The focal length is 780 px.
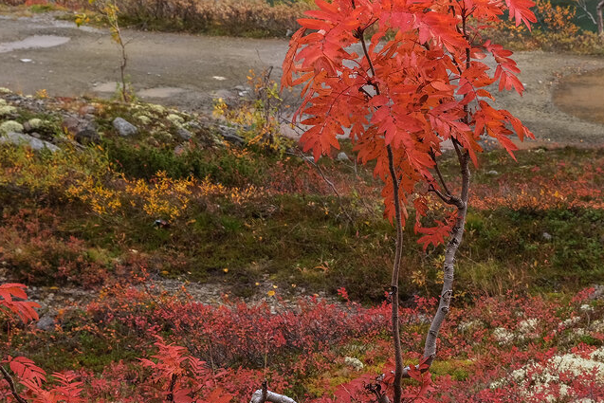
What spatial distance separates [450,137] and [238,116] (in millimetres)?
17243

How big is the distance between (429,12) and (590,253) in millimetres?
10996

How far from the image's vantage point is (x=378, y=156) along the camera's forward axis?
385cm

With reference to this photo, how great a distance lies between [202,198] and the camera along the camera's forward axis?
1547cm

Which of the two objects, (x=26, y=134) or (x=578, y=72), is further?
(x=578, y=72)

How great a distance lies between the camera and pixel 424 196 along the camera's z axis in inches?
185

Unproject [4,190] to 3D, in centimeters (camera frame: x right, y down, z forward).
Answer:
(-564, -21, 1544)

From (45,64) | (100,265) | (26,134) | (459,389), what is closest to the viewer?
(459,389)

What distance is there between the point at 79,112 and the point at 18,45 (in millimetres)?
10605

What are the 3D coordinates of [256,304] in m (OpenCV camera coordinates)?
(-0.70, 1.63, 12.33)

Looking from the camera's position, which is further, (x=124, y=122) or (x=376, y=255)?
(x=124, y=122)

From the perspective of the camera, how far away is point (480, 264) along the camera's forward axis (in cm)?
1318

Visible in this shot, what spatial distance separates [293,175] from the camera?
700 inches

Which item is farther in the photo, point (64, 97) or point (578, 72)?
point (578, 72)

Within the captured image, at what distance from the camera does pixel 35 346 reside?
1084cm

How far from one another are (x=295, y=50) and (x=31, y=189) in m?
13.1

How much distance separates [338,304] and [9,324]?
4780 mm

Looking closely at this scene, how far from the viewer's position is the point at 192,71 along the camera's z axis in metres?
26.7

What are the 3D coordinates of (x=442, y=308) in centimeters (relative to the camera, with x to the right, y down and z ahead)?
(78, 59, 425)

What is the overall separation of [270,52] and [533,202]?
16.3 m

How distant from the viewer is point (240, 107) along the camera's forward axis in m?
22.6

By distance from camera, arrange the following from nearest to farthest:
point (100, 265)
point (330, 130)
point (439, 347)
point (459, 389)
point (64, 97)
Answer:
1. point (330, 130)
2. point (459, 389)
3. point (439, 347)
4. point (100, 265)
5. point (64, 97)

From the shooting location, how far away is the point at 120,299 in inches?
463
